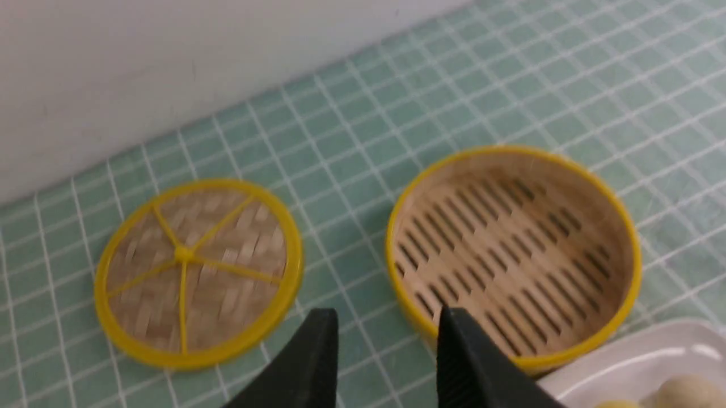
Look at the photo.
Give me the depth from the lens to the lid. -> 525 mm
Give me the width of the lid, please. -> 222 mm
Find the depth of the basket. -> 465 mm
